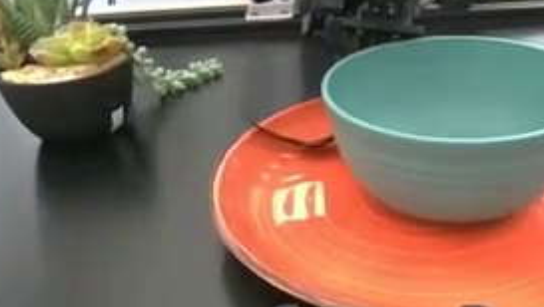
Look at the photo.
depth of point (429, 296)
A: 29.7 cm B: 18.1 cm C: 48.5 cm D: 79.4 cm
A
Tell me the distance between the camera and point (485, 74).
A: 41.1 cm B: 22.8 cm C: 133.9 cm D: 74.2 cm
A
Tell me the distance from the viewpoint to point (335, 212).
A: 37.6 cm B: 17.7 cm C: 79.5 cm D: 8.4 cm
A
Let me know the depth of point (481, 208).
A: 21.1 cm B: 14.1 cm C: 31.7 cm
C
Point (485, 74) and point (357, 270): distance?
A: 26.9 cm B: 16.9 cm
B
Estimate how far from the lens point (357, 270) is.
A: 56.5 cm B: 32.2 cm C: 18.4 cm D: 10.5 cm
B
How far is point (429, 296) located from point (493, 296)?
A: 1.7 cm B: 3.0 cm C: 5.1 cm
B
